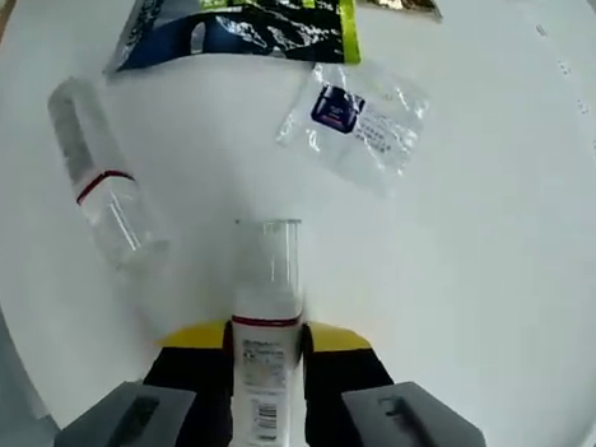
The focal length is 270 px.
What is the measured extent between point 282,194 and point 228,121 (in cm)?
4.7

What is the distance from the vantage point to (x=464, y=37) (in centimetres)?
13.0

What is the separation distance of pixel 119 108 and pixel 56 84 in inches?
3.57

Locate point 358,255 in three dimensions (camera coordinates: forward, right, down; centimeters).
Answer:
(13.0, 3.0, 1.6)

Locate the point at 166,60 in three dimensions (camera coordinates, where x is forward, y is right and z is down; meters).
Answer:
(0.124, -0.076, -0.096)

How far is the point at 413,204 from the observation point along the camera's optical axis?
13.0cm

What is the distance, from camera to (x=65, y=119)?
0.328ft

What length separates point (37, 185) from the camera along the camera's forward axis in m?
0.129

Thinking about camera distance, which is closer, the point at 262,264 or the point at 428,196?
the point at 262,264

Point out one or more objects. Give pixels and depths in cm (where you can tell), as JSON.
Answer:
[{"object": "small clear sachet", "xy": [357, 121]}, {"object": "white table", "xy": [503, 217]}, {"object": "red band", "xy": [94, 182]}, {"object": "white label", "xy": [265, 372], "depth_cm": 10.0}]

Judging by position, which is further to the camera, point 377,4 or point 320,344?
point 377,4

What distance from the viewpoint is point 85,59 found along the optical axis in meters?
0.129

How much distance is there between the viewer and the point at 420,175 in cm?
13.0

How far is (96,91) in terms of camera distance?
12.9 centimetres

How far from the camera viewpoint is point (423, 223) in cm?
13.0

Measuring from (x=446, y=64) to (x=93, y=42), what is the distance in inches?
10.11

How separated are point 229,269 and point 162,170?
6.4 cm

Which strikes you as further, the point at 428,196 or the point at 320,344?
the point at 428,196
